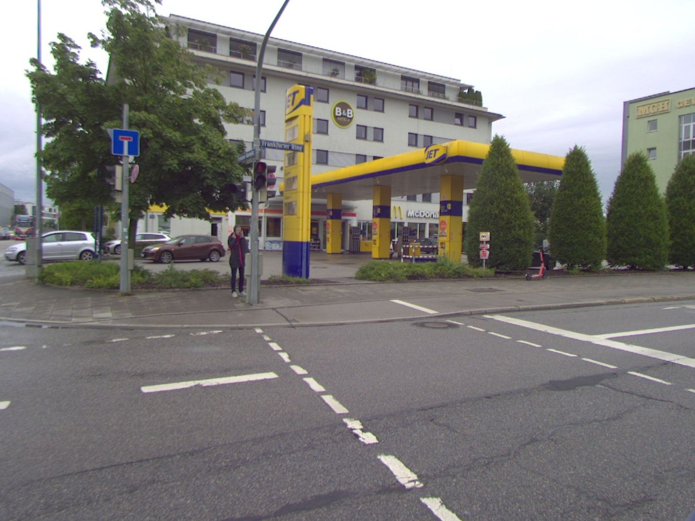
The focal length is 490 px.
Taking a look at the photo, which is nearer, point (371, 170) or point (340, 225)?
point (371, 170)

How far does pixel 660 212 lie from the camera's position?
23773mm

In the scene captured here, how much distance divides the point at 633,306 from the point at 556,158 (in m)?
12.3

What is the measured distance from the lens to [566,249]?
21.8 meters

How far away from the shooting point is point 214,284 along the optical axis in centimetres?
1350

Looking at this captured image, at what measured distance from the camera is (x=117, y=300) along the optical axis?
36.3 feet

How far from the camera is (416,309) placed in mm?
10871

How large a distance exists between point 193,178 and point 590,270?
57.7ft

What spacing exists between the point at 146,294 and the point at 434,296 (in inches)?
286

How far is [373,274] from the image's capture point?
647 inches

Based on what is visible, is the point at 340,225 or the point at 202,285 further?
the point at 340,225

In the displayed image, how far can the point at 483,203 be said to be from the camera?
1932 centimetres

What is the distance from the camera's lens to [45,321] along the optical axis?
352 inches

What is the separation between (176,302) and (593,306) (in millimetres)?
10080

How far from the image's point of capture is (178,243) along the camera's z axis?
2505 cm

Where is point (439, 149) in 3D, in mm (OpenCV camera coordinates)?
(4111, -4777, 21653)

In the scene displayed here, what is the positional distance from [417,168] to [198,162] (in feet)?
45.9

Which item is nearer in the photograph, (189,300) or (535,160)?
(189,300)

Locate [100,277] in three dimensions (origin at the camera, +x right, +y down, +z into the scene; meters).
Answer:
(-6.35, 0.43, 12.38)

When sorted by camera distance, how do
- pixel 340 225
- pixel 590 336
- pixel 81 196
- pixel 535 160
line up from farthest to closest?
pixel 340 225 → pixel 535 160 → pixel 81 196 → pixel 590 336

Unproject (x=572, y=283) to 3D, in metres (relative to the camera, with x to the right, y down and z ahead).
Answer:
(7.81, 0.77, 17.01)

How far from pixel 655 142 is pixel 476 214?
5336 cm

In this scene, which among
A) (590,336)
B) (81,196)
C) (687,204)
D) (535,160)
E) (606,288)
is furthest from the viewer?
(687,204)
